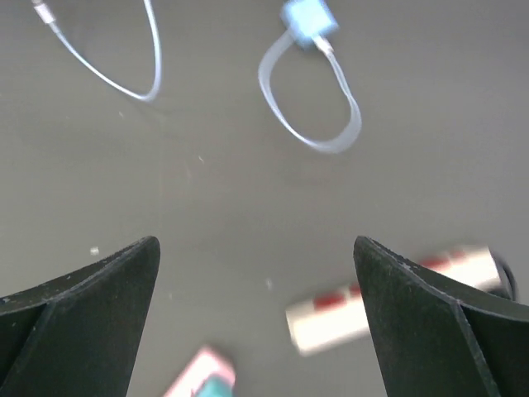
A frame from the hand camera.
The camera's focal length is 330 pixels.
If your eyes travel up the frame, which of the blue plug @ (309, 20) or the pink socket strip @ (207, 364) is the final one they meet?
[1] the pink socket strip
[2] the blue plug
-> [2] the blue plug
If an outpainting tool extended the scene outward past the blue plug @ (309, 20), away from the pink socket strip @ (207, 364), which border would grow, left or right?
[1] right
[2] left
-> [1] right
When a scanner sweeps this picture from top to bottom, does it reach the blue plug @ (309, 20) earlier than the pink socket strip @ (207, 364)?
[1] yes
[2] no
-> [1] yes
